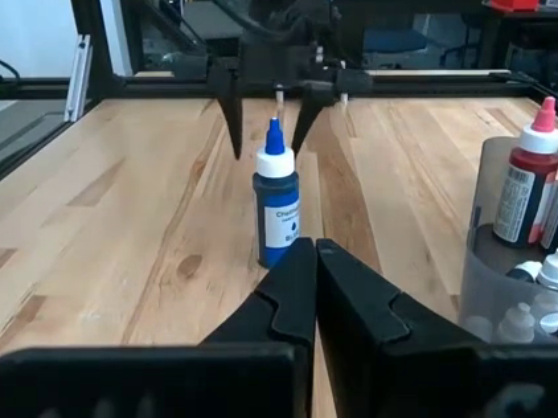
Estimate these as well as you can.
> Whats the length of the red bottle
121 mm
> Tell me the distance from the camera to the blue cap.
303 mm
